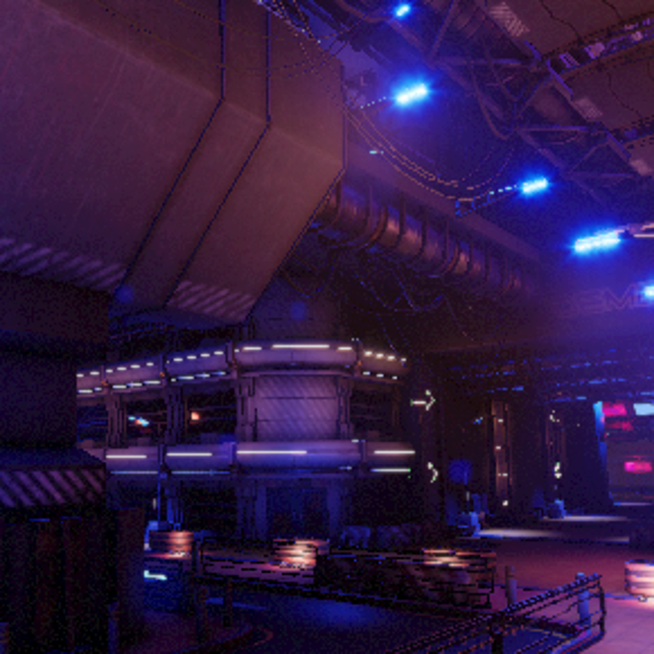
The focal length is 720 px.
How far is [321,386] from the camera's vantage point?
33473 mm

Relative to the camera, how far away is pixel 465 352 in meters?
38.4

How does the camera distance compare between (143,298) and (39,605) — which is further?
(143,298)

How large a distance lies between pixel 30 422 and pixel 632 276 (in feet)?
86.5

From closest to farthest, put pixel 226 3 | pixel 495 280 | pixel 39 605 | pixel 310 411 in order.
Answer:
1. pixel 39 605
2. pixel 226 3
3. pixel 495 280
4. pixel 310 411

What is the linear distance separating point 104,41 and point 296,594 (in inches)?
606

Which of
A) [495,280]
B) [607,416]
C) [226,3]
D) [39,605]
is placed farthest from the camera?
[607,416]

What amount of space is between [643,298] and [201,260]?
21774 mm

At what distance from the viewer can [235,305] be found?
61.5 feet

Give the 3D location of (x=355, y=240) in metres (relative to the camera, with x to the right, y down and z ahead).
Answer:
(0.74, -2.59, 22.54)

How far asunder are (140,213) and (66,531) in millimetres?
6655

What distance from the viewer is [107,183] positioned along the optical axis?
14.1 metres

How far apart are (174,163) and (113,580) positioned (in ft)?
28.5

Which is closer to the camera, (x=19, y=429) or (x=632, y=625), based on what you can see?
(x=19, y=429)

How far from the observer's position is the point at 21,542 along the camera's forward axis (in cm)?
1286

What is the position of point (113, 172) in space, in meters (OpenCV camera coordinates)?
(-4.26, -3.00, 14.10)

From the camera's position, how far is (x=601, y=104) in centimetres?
1957

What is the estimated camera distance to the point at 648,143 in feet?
72.4

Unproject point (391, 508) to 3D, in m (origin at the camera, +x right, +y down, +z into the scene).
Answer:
(3.10, 9.37, 36.67)

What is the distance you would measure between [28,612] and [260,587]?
9.72 metres

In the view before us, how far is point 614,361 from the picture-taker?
118 ft

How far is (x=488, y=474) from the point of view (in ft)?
143

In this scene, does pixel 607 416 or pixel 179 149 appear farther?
pixel 607 416
